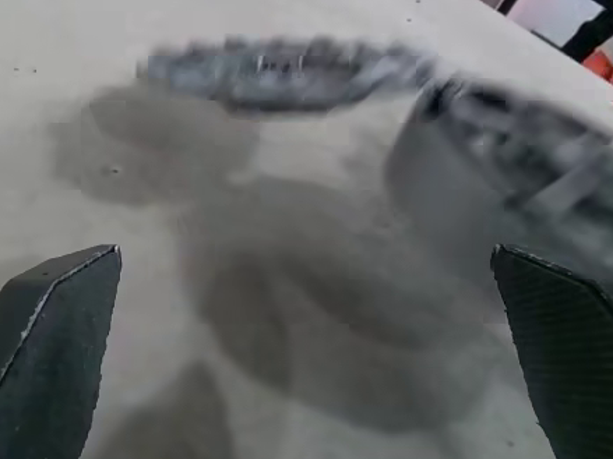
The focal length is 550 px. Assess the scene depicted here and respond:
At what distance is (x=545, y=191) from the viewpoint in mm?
131

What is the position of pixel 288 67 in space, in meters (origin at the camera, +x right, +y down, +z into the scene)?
(-0.006, -0.050, 0.167)

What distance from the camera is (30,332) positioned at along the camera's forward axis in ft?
0.21

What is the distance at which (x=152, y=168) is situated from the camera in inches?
7.07

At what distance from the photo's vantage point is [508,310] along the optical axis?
10.3 cm

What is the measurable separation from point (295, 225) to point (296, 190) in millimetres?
19

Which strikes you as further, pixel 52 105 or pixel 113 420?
pixel 52 105

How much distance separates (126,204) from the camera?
0.16 metres

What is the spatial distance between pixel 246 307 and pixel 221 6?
0.21m

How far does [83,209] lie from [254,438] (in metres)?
0.08

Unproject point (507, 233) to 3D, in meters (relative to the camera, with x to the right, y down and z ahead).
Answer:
(0.049, 0.001, 0.137)

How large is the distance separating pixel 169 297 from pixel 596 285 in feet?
0.33

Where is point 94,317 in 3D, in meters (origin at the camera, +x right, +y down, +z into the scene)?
(-0.034, 0.014, 0.086)

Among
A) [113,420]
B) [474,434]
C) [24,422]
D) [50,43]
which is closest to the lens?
[24,422]

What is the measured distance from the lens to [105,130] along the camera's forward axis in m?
0.18

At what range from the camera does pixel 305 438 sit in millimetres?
132

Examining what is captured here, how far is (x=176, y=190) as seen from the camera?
0.18 m

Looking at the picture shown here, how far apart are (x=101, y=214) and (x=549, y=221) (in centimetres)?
11.8

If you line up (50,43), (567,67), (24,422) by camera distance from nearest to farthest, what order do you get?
(24,422) → (50,43) → (567,67)

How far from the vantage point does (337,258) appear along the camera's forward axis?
0.607 feet

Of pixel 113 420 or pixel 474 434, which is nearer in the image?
pixel 113 420

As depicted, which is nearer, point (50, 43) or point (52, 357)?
point (52, 357)
